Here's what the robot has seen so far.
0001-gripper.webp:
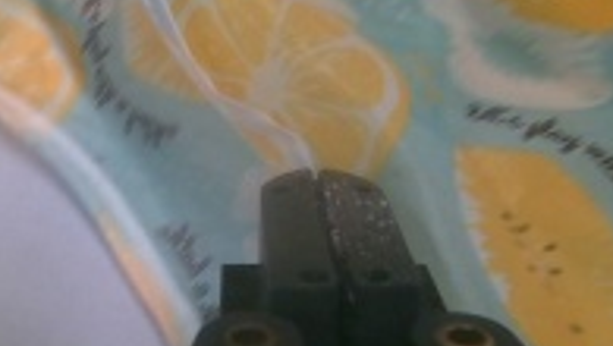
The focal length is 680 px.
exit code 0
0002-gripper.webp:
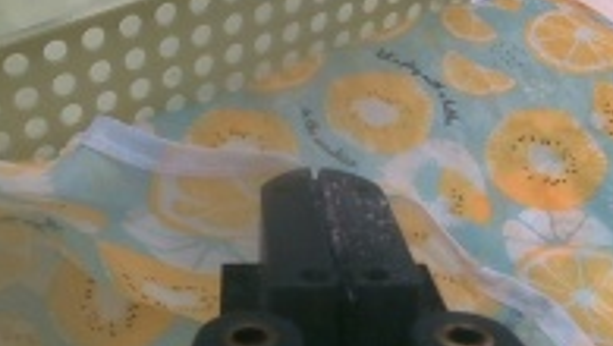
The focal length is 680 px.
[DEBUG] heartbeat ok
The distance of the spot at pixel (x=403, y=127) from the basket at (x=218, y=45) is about 8.7cm.
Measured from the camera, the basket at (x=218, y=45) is 28.5cm away.
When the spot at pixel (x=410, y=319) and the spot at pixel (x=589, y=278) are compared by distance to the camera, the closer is the spot at pixel (x=410, y=319).
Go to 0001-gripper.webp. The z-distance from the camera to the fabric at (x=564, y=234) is 11.6cm.
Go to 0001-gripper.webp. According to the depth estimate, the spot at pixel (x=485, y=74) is 14.8cm from the camera.
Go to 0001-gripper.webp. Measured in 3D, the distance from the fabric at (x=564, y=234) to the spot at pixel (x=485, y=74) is 4.4cm.
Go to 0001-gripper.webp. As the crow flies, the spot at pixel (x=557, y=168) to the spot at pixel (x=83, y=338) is 9.3cm.
